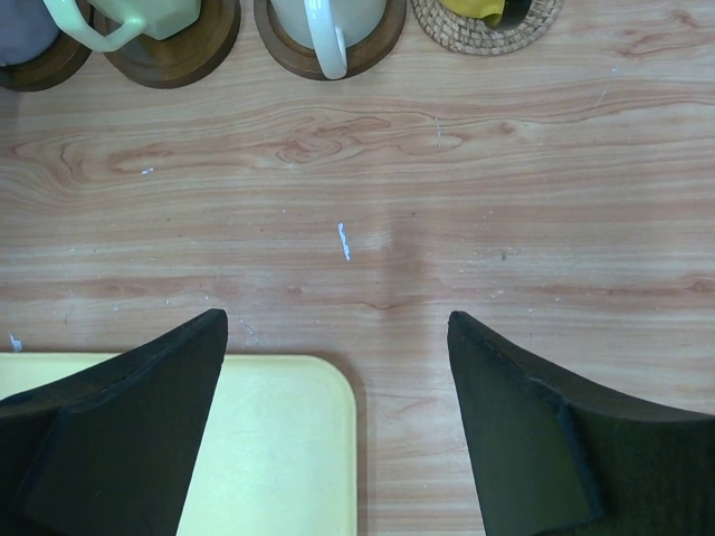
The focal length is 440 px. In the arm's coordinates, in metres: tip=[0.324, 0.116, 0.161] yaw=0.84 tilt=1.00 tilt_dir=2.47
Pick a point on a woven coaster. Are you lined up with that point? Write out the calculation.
Woven coaster: pixel (460, 34)
Spot straight below the gripper: (364, 322)
Gap right in the image ≈ 0.068 m
Gap up in the image ≈ 0.201 m
Image right, in the arm's axes = (cos(yaw), sin(yaw)) = (cos(0.84), sin(0.84)) = (0.667, 0.745)
Image up, in the arm's axes = (-sin(yaw), cos(yaw)) = (-0.745, 0.667)
Move = gap right · image right + gap up · image up = 0.068 · (0.667, 0.745) + 0.201 · (-0.745, 0.667) = (-0.104, 0.185) m
New position = tip + move = (0.324, 0.116) + (-0.104, 0.185) = (0.220, 0.301) m
Distance to move = √((-0.104)² + 0.185²) = 0.212 m
Lined up (within 0.02 m)? 0.212 ≥ 0.02, so no
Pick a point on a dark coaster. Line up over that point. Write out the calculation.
Dark coaster: pixel (180, 60)
Spot straight below the gripper: (364, 322)
Gap right in the image ≈ -0.133 m
Gap up in the image ≈ 0.189 m
Image right, in the arm's axes = (cos(yaw), sin(yaw)) = (cos(0.84), sin(0.84)) = (0.667, 0.745)
Image up, in the arm's axes = (-sin(yaw), cos(yaw)) = (-0.745, 0.667)
Move = gap right · image right + gap up · image up = -0.133 · (0.667, 0.745) + 0.189 · (-0.745, 0.667) = (-0.230, 0.027) m
New position = tip + move = (0.324, 0.116) + (-0.230, 0.027) = (0.094, 0.143) m
Distance to move = √((-0.230)² + 0.027²) = 0.232 m
Already lined up (within 0.02 m)? 0.232 ≥ 0.02, so no
